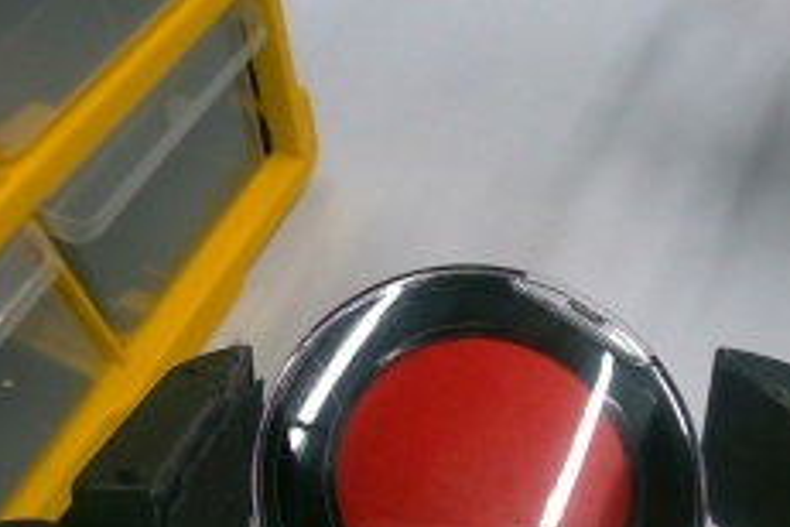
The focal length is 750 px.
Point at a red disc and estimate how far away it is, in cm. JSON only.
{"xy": [480, 456], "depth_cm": 8.5}
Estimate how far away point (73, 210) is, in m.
0.221
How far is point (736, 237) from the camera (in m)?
0.343
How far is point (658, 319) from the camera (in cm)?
32.0
